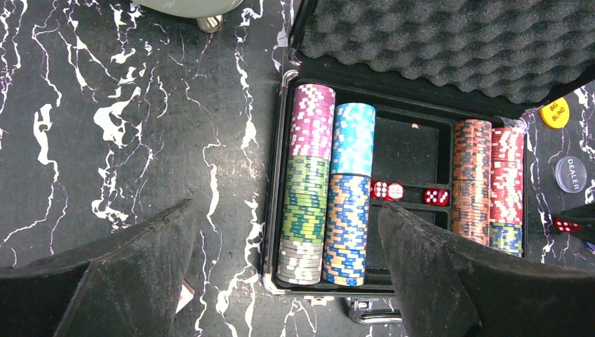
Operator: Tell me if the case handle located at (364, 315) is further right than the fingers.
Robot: Yes.
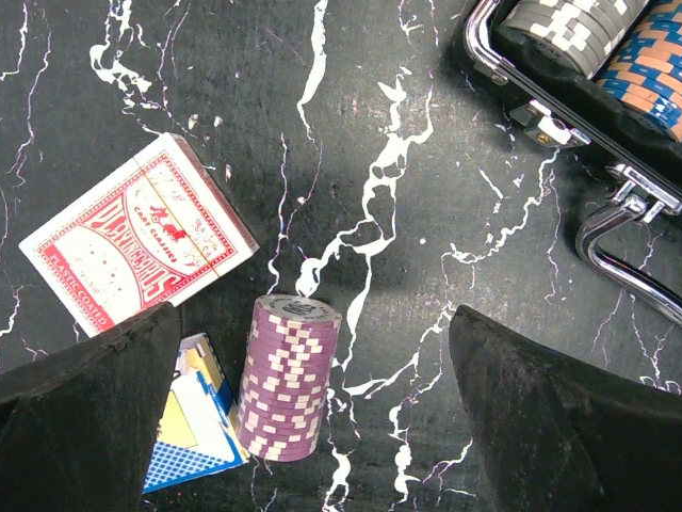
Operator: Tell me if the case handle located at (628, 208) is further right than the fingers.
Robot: Yes.
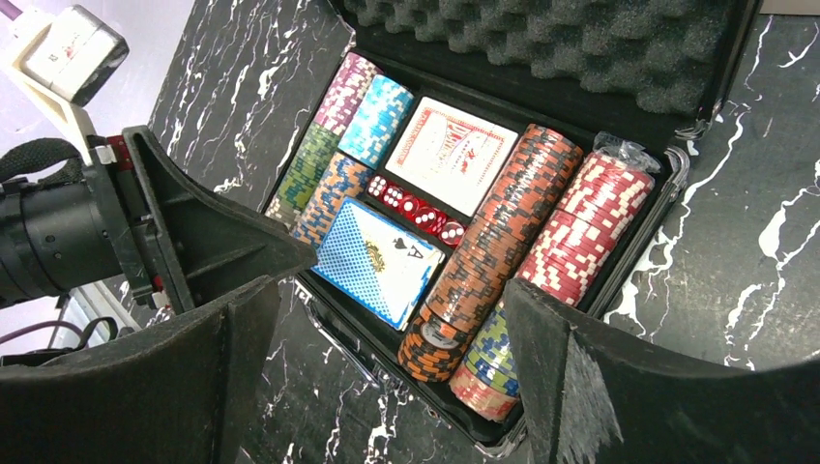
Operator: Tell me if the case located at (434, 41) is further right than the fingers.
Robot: Yes.
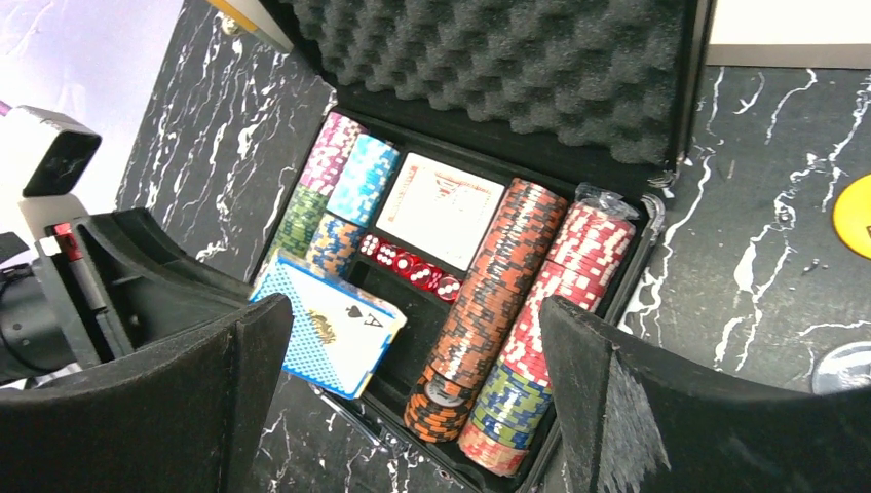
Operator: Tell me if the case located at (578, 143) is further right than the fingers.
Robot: Yes.
